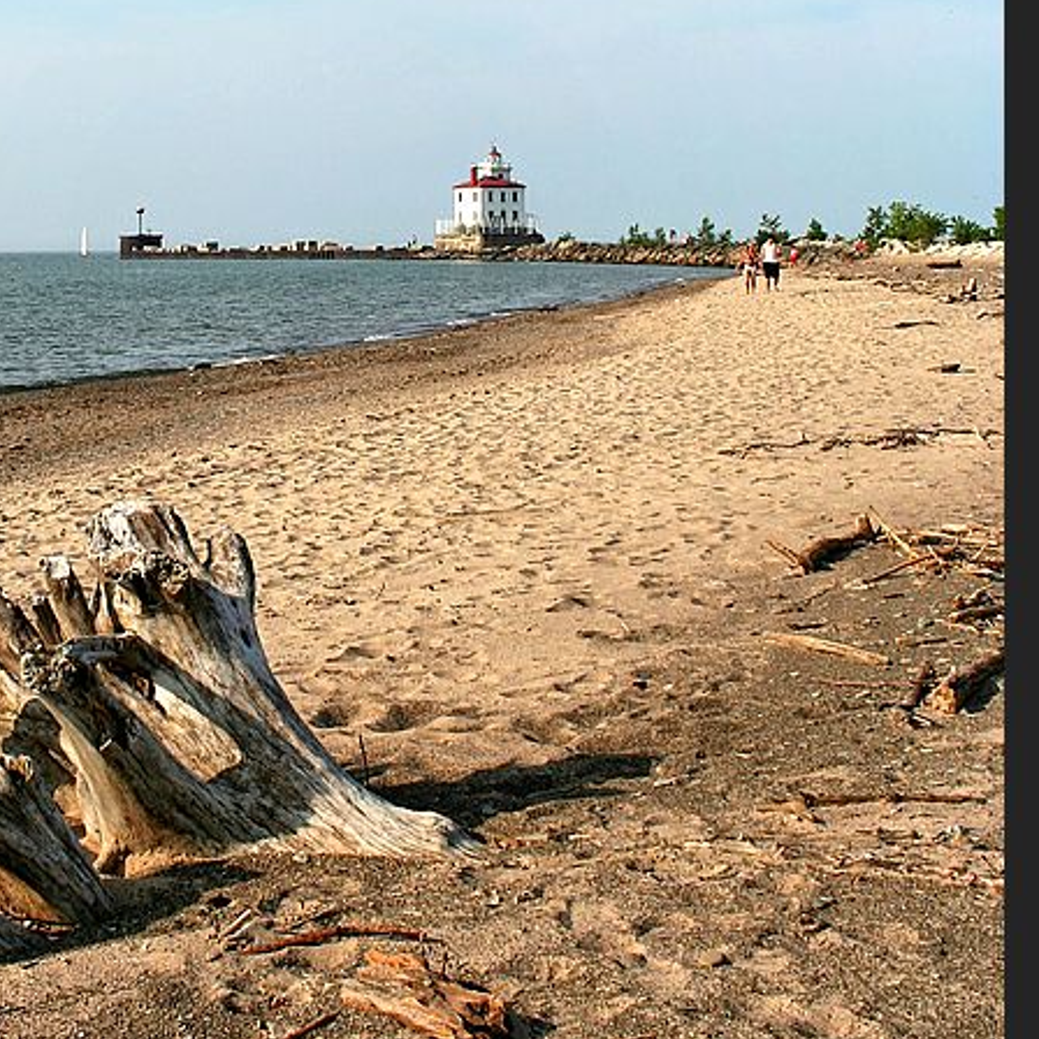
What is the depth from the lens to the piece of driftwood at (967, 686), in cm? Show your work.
Edges: (920, 706), (1005, 660)
Physical span across the view ≈ 39.7 cm
Apparent span = √((1005 - 920)² + (706 - 660)²) = 97 px
Focal length ≈ 1460 px
Distance from the camera = focal length × physical span / apparent span = 1460 × 39.7 / 97 = 597.5 cm
